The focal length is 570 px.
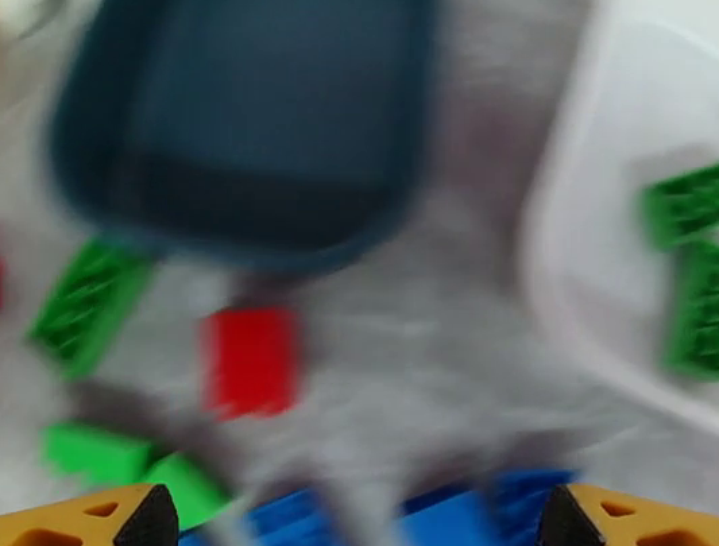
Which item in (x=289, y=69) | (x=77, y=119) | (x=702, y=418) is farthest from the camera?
(x=289, y=69)

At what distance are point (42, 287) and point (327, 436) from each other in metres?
0.162

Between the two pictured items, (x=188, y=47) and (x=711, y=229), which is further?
(x=188, y=47)

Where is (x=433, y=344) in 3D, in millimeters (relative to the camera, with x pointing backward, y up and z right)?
(-253, -32, 33)

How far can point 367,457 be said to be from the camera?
0.242 m

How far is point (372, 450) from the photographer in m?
0.243

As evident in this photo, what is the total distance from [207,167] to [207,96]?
0.041m

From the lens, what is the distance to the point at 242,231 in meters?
0.262

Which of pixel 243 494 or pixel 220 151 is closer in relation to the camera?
pixel 243 494

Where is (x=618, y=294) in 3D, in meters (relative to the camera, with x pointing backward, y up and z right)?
(-0.254, -0.012, 0.124)

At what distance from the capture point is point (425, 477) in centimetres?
24.0

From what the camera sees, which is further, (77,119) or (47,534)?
(77,119)

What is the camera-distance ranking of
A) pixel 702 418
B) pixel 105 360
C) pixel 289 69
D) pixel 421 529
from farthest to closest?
pixel 289 69, pixel 105 360, pixel 421 529, pixel 702 418

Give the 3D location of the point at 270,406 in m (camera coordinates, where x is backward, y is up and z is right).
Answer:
(-0.220, -0.053, -0.035)

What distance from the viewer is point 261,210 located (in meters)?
0.264

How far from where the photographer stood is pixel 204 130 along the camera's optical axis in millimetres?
274

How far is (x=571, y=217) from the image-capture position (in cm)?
26.3

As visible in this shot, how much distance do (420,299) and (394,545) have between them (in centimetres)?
11.3

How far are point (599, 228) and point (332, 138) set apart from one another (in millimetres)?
138

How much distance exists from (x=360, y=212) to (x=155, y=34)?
15.2cm

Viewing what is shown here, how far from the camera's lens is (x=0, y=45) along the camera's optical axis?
296mm

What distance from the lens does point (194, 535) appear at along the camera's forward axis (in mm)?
224

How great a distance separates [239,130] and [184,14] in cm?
8.7
